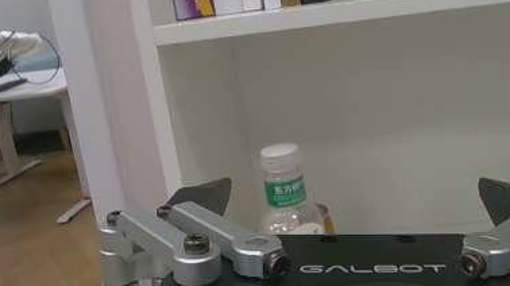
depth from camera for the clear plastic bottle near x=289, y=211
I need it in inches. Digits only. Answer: 21.4
